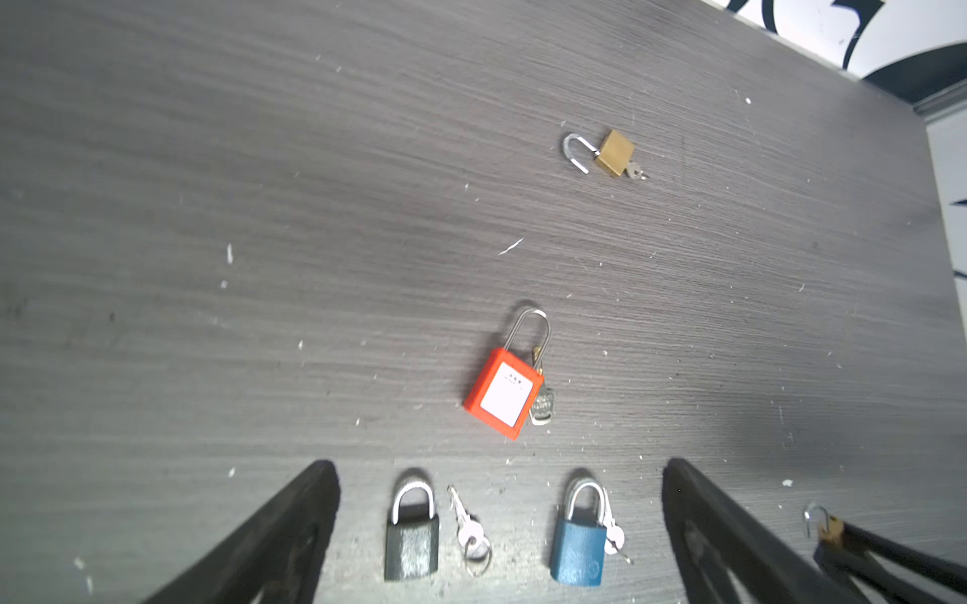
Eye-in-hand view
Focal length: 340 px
Which horizontal direction, as seen in the wrist camera image, should the blue padlock at 579,537 be moved so it's aligned with the gripper?
Options: right | left
Answer: left
To be placed on the red padlock at 501,397, does the blue padlock at 579,537 have to go down or up in the frame?
Options: up | down
Answer: up
Moving 0.079 metres along the pointing direction, do the gripper's fingertips undershoot the red padlock at 501,397?
Options: Yes | No
Answer: Yes
